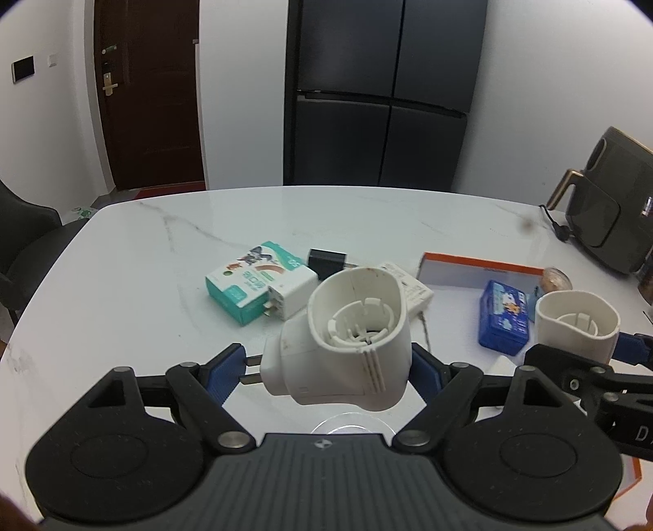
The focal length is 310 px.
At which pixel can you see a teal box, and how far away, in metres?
(248, 282), 0.314 metres

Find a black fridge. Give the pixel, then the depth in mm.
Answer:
(379,94), 1070 mm

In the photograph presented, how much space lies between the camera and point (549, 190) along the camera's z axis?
83.7cm

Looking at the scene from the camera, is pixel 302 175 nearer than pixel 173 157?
Yes

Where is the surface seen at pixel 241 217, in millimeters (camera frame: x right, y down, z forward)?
(-132, -98, 462)

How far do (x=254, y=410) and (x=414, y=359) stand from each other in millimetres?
173

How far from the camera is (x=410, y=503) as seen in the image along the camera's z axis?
0.041 metres

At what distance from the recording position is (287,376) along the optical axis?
11.3 cm

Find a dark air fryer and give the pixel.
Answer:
(616, 204)

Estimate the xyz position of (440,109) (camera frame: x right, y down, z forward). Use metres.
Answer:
(0.514, -0.765, 1.148)

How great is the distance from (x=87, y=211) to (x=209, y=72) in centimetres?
110.2

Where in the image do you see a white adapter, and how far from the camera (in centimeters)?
(291, 300), 30.4 centimeters

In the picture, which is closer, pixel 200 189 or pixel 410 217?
pixel 410 217

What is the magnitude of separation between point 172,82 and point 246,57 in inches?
40.69

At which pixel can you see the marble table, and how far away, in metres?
[142,262], 0.369 metres

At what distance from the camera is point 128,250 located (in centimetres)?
38.6

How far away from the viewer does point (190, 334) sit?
29.1cm

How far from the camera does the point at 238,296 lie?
0.297 m

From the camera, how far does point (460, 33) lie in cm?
88.0

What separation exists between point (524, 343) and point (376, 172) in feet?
3.849

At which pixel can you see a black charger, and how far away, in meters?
(326, 262), 0.348 meters

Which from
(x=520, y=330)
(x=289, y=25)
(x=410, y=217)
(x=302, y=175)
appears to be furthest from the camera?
(x=302, y=175)

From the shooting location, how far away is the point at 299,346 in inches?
4.39
